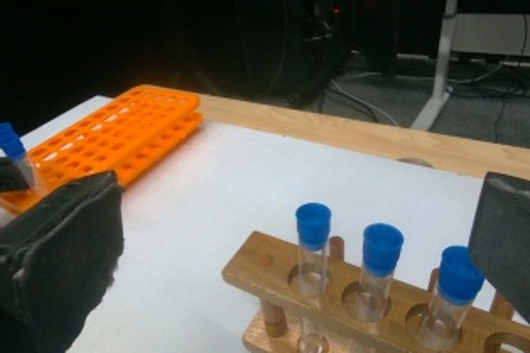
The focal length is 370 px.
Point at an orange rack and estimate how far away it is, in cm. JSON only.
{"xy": [130, 132], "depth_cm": 43.3}
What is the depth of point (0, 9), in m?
1.025
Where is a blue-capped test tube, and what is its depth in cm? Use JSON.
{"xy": [314, 211], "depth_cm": 17.2}
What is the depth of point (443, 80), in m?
1.554
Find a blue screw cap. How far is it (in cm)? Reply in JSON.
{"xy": [459, 277], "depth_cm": 13.5}
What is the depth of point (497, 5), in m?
1.570
